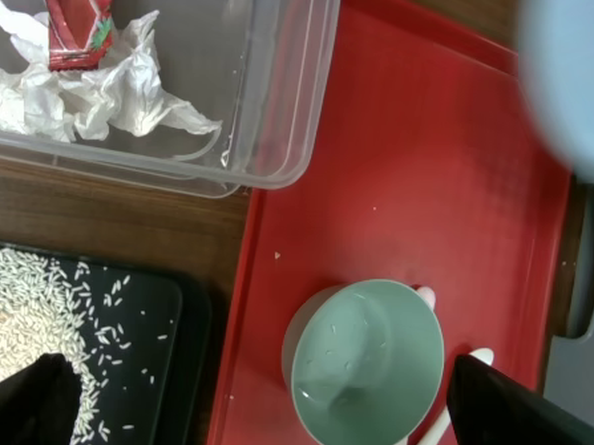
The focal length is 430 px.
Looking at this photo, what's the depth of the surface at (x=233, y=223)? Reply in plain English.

The depth is 11.6 inches.

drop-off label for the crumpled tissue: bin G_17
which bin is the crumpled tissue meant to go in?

the crumpled tissue should go in bin G_17.

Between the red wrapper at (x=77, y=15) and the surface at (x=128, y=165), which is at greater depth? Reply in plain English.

The surface at (x=128, y=165) is further.

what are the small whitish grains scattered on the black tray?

grains of rice

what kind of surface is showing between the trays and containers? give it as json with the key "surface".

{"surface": "dark brown wood"}

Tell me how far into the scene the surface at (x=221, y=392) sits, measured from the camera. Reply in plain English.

Somewhere near 11.4 inches.

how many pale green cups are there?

just one

